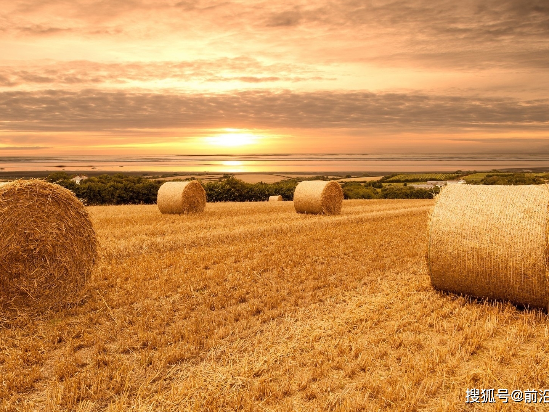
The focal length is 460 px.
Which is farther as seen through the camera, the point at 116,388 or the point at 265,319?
the point at 265,319

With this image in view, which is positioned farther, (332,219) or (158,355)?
(332,219)

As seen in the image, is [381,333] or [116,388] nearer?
[116,388]

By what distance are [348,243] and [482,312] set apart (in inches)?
208

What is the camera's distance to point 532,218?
6.41 meters

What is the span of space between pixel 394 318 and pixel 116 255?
21.6 ft

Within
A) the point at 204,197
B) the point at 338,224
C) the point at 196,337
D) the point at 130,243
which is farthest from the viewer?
the point at 204,197

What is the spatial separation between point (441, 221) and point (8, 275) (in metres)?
6.52

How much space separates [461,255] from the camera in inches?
270

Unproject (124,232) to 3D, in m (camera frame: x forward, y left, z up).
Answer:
(13.15, 4.39, -0.79)

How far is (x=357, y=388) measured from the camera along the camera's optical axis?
4439 mm

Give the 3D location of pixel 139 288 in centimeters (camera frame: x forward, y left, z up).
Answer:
(751, 225, -139)

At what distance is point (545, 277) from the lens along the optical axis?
626 cm

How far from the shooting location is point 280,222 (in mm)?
16132

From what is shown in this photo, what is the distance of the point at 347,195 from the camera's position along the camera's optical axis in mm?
38380

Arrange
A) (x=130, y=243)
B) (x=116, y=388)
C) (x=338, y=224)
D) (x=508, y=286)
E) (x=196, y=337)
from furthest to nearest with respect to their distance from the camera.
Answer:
(x=338, y=224) > (x=130, y=243) > (x=508, y=286) > (x=196, y=337) > (x=116, y=388)

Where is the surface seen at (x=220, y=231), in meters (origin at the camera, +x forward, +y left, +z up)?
(13.61, 1.62, -0.76)

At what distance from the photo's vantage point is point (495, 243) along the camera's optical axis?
6546 mm

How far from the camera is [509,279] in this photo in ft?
21.4

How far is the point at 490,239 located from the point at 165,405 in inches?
194

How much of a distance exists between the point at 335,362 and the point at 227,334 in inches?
56.0

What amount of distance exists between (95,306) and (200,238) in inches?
221

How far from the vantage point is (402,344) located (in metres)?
5.48
